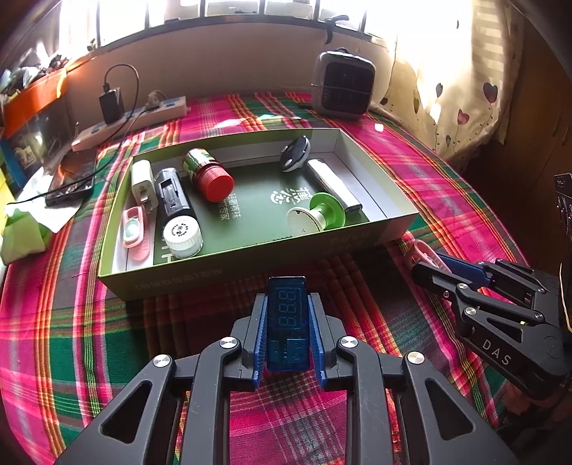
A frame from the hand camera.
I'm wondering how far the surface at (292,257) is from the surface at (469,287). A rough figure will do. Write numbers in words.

Twelve centimetres

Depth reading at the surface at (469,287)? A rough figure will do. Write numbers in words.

Ten centimetres

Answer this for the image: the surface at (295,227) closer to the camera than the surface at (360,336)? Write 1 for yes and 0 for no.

0

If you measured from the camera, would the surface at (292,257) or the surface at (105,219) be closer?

The surface at (292,257)

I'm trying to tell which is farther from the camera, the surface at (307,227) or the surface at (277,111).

The surface at (277,111)

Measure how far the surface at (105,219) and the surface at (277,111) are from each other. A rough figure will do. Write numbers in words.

Thirty-four centimetres

